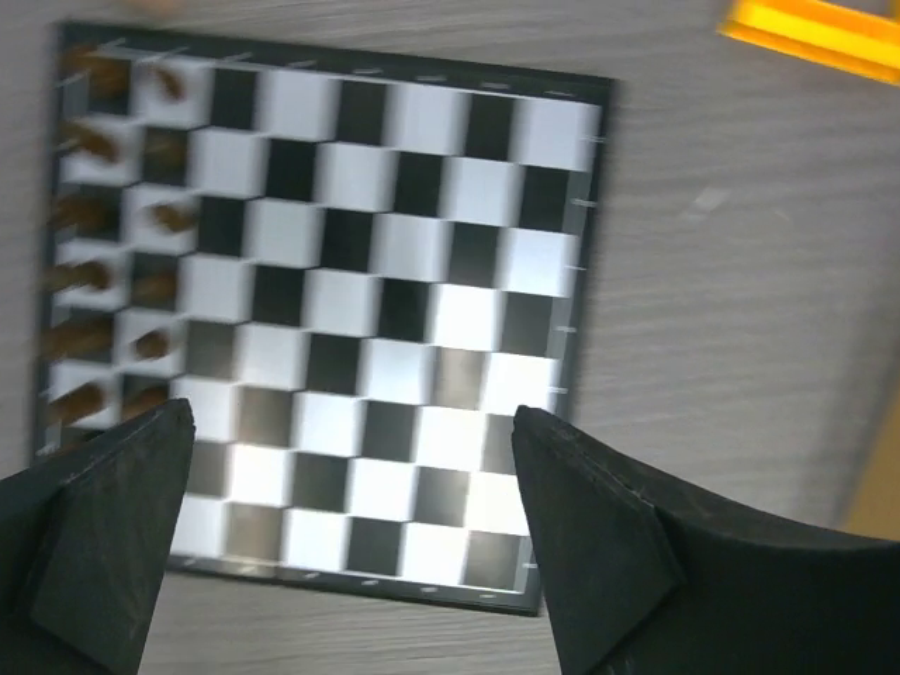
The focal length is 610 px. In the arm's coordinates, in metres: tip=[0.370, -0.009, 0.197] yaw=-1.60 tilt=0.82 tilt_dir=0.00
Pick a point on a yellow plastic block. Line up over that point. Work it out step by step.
Yellow plastic block: pixel (885, 48)
Where the gripper would land: (362, 358)
Error right in the picture: about 0.253 m
Error up in the picture: about 0.152 m
Picture right, in the arm's axes = (cos(yaw), sin(yaw)) = (cos(-1.60), sin(-1.60)) = (-0.029, -1.000)
Picture up, in the arm's axes = (-sin(yaw), cos(yaw)) = (1.000, -0.029)
Move = error right * picture right + error up * picture up = 0.253 * (-0.029, -1.000) + 0.152 * (1.000, -0.029) = (0.145, -0.257) m
Goal = tip + move = (0.370, -0.009) + (0.145, -0.257) = (0.515, -0.266) m
Distance to move = sqrt(0.145^2 + (-0.257)^2) = 0.295 m
Lined up already (within 0.02 m)? 0.295 >= 0.02, so no
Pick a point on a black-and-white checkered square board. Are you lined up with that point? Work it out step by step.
Black-and-white checkered square board: pixel (388, 175)
Where the gripper would land: (362, 358)
Error right in the picture: about 0.012 m
Error up in the picture: about 0.092 m
Picture right, in the arm's axes = (cos(yaw), sin(yaw)) = (cos(-1.60), sin(-1.60)) = (-0.029, -1.000)
Picture up, in the arm's axes = (-sin(yaw), cos(yaw)) = (1.000, -0.029)
Move = error right * picture right + error up * picture up = 0.012 * (-0.029, -1.000) + 0.092 * (1.000, -0.029) = (0.092, -0.015) m
Goal = tip + move = (0.370, -0.009) + (0.092, -0.015) = (0.462, -0.024) m
Distance to move = sqrt(0.092^2 + (-0.015)^2) = 0.093 m
Lined up (within 0.02 m)? 0.093 >= 0.02, so no
